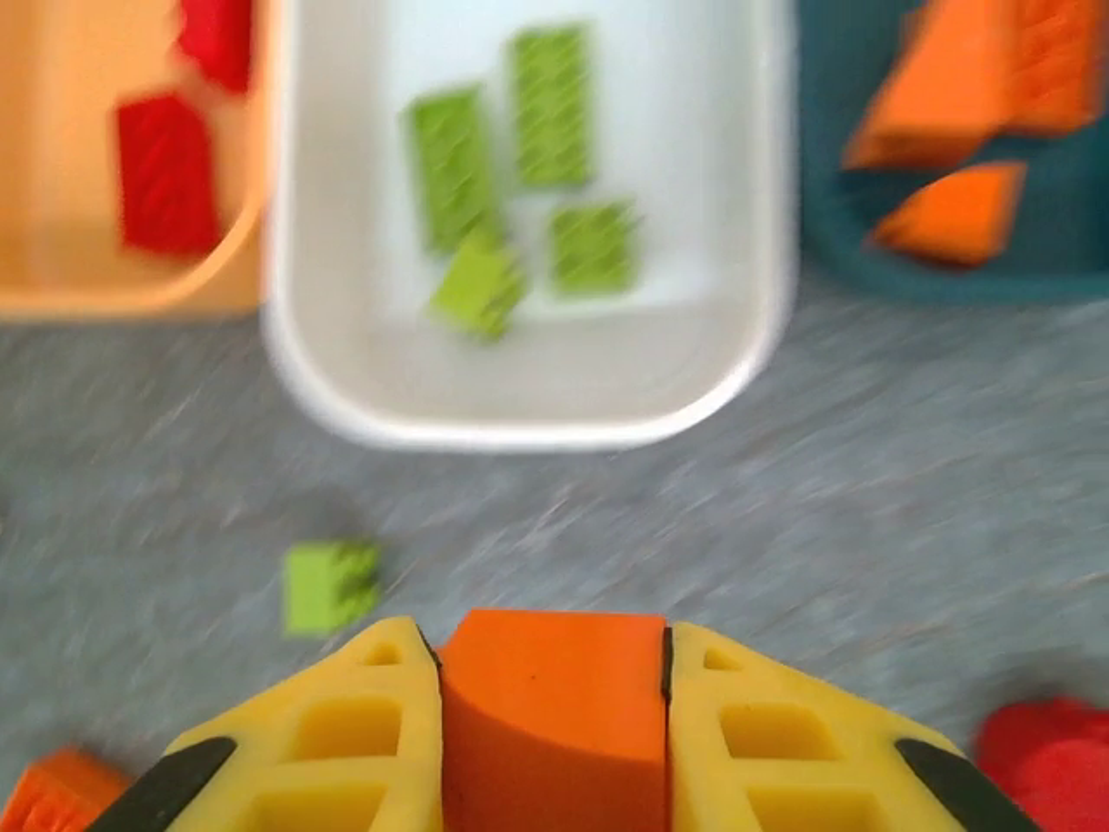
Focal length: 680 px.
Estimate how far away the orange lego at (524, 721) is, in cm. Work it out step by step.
Real span ~ 2.2 cm
Edges: (444, 721), (666, 721)
Apparent span = 666 - 444 = 222 px
Depth = focal length * real span / apparent span = 680 * 2.2 / 222 = 6.7 cm
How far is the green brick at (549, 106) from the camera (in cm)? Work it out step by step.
Real span ~ 3.0 cm
Edges: (515, 109), (590, 104)
Apparent span = sqrt((590 - 515)**2 + (109 - 104)**2) = 75 px
Depth = focal length * real span / apparent span = 680 * 3.0 / 75 = 27.2 cm
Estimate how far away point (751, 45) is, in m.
0.227
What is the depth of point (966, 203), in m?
0.224
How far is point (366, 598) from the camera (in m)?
0.264
